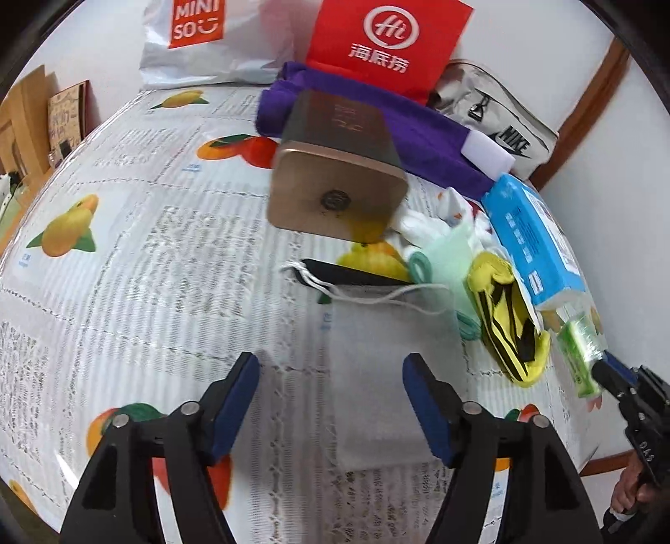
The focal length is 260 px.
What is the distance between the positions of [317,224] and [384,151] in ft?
0.212

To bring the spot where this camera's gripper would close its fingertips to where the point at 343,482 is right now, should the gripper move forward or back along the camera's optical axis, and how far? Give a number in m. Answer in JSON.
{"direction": "back", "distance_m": 0.027}

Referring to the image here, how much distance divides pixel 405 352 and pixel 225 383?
10.5 cm

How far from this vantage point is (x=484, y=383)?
0.504 feet

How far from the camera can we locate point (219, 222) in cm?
15.6

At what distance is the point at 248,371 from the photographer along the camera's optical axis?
98 millimetres

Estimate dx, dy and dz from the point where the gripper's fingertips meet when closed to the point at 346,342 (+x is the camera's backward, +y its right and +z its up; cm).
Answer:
(-1.0, 0.9, 0.6)

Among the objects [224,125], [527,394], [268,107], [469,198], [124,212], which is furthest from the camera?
[469,198]

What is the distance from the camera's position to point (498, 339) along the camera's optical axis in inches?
5.59

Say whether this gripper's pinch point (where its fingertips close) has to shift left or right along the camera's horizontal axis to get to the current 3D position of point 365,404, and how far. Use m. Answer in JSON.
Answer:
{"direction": "right", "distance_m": 0.019}

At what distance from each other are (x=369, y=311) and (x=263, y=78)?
1.229 feet

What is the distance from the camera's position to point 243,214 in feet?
0.541

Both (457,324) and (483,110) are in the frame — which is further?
(483,110)

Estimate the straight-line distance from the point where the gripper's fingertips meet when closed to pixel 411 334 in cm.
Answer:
5.7

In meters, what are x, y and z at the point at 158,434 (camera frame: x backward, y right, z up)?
(-0.060, -0.056, -0.047)

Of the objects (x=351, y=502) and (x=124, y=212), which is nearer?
(x=351, y=502)

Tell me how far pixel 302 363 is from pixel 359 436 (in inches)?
1.96

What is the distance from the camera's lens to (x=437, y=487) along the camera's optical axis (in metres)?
0.110

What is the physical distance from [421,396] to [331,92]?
16.39 inches

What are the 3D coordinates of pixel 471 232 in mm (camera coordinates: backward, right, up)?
(-167, 104, 43)

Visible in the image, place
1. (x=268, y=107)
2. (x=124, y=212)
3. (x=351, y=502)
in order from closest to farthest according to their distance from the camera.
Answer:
(x=351, y=502) < (x=124, y=212) < (x=268, y=107)

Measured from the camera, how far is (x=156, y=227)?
0.139 m

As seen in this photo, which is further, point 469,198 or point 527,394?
point 469,198

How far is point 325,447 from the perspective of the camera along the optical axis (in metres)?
0.111

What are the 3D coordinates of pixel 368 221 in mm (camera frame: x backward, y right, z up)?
(-164, 25, 45)

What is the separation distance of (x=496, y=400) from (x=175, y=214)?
267 millimetres

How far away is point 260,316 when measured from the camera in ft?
0.439
